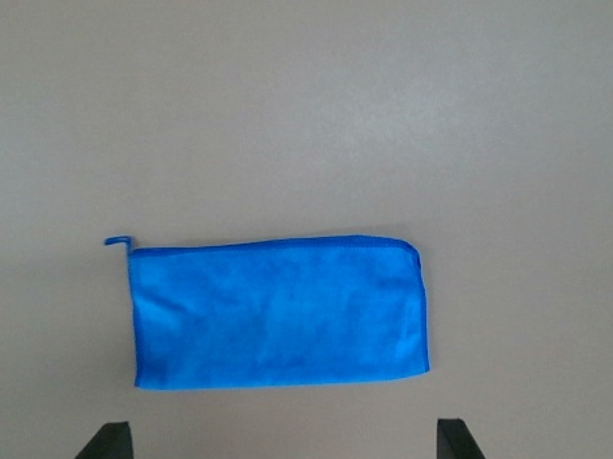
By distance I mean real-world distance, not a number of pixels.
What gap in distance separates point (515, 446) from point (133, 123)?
20.10 inches

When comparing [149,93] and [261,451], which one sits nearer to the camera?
[149,93]

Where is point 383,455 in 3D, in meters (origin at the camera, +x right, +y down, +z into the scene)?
(0.081, 0.240, 0.536)

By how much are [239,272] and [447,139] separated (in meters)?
0.242

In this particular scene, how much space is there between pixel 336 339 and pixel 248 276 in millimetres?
110

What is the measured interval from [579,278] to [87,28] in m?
0.538

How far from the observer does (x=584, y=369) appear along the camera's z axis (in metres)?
0.520

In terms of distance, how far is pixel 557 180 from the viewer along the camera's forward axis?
19.64 inches

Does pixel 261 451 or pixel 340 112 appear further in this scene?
pixel 261 451

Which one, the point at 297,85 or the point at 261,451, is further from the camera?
the point at 261,451

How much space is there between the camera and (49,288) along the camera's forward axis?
1.718ft

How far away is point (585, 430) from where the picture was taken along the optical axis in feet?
1.730

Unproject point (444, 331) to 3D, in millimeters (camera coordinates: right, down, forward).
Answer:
(140, 105, 519)

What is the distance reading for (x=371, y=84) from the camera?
493 mm

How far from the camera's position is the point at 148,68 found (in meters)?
0.497

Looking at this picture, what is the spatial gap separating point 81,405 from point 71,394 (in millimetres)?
16

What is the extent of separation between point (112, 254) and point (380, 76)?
1.036 feet

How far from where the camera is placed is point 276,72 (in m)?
0.494

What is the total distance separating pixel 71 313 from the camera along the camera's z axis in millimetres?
526

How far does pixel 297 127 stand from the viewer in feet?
1.638

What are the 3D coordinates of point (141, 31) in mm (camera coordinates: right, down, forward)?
(-155, -187, 493)
